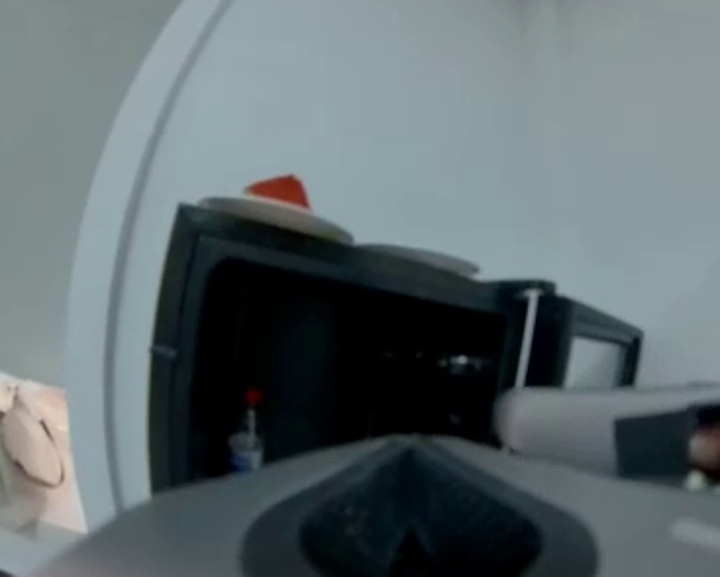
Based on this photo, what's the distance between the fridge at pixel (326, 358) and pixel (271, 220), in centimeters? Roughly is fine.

38

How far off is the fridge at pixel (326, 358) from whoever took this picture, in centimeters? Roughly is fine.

56

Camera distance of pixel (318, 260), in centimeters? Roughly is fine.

25

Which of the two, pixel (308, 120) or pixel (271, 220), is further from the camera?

pixel (308, 120)

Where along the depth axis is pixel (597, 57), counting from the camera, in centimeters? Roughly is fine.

57

